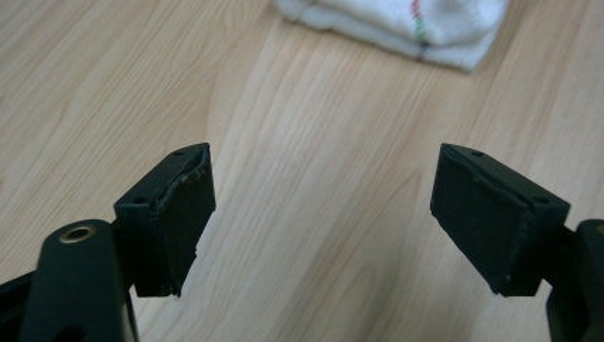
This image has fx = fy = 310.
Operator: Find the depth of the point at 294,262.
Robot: It's about 5.6 in away.
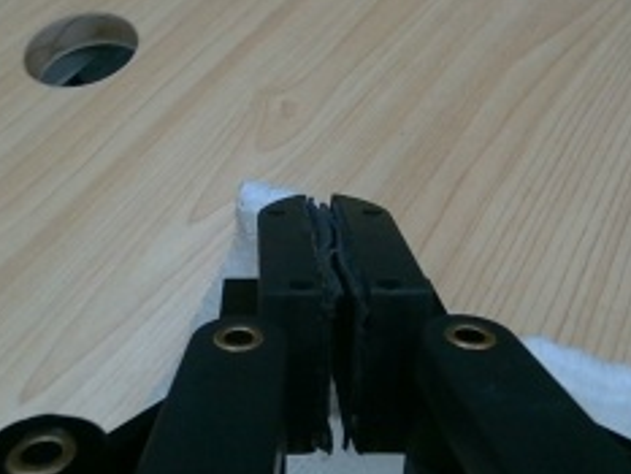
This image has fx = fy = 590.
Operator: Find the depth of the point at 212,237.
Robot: It's about 7.7 in away.
